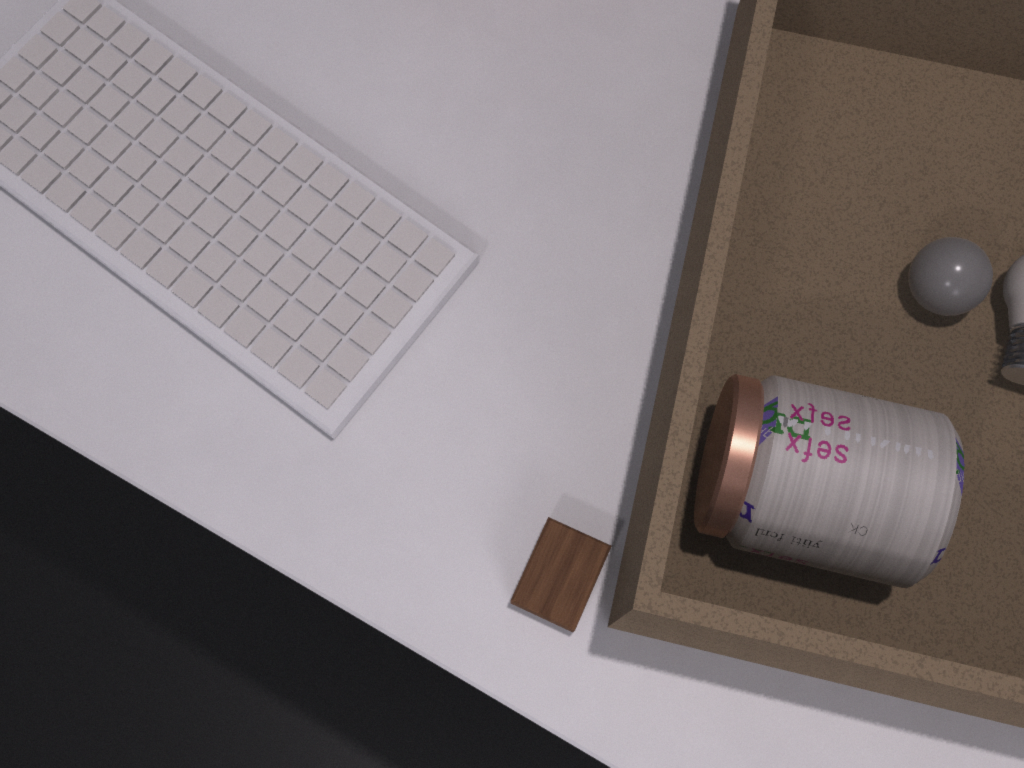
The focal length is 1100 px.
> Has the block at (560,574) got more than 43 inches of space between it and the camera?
nope
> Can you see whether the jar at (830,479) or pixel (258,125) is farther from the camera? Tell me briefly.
Pixel (258,125) sits farther back.
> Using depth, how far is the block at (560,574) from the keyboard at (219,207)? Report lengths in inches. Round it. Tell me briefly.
Straight line: 11 inches.
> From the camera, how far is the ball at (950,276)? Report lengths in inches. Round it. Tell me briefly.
Roughly 23 inches from the viewpoint.
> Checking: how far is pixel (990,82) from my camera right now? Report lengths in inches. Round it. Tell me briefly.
Roughly 26 inches.
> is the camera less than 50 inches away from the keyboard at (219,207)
yep
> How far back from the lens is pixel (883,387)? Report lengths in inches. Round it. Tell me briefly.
It's 24 inches away.
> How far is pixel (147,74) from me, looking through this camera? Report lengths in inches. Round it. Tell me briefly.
About 25 inches.
